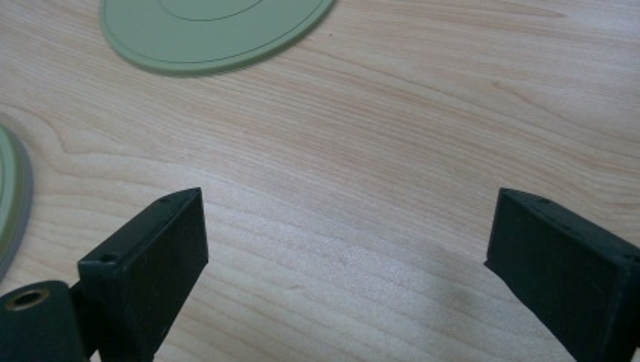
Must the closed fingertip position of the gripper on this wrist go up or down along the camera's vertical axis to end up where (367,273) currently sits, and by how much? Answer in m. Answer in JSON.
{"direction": "down", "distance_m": 0.029}

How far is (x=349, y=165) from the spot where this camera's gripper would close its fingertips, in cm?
3.7

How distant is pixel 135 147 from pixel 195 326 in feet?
0.309

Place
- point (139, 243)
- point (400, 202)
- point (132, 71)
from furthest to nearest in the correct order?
point (132, 71), point (400, 202), point (139, 243)

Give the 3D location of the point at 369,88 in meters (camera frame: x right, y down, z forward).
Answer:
(0.025, -0.046, 0.164)

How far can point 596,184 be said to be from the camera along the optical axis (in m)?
0.131

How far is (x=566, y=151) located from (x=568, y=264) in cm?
9.5

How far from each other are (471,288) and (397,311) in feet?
0.093

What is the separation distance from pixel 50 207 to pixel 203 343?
0.333 ft

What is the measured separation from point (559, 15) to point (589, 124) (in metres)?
0.070

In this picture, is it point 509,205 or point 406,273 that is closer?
point 509,205

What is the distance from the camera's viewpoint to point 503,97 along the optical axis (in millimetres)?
154

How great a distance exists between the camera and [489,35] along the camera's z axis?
0.564ft

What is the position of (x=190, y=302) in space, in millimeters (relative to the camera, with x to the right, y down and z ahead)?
(-50, 47, 127)

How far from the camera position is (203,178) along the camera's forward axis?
151 mm

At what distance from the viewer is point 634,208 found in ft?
0.411

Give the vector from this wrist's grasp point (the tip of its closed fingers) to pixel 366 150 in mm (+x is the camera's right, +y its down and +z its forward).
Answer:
(12, -20, 36)

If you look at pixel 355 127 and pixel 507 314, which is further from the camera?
pixel 355 127

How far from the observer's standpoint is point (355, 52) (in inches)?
6.94

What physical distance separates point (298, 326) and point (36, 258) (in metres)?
0.119

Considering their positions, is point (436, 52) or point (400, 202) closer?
point (400, 202)

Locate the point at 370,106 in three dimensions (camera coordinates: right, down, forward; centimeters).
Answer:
(2.5, -3.6, 15.9)

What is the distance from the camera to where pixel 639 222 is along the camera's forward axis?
12.3 cm

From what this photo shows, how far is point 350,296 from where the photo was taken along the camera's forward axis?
12.2 centimetres

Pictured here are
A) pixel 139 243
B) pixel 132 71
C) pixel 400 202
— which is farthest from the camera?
pixel 132 71

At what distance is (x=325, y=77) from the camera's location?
170mm

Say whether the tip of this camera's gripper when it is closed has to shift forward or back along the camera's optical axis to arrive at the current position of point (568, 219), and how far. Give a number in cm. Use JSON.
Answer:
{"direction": "back", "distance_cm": 4.1}
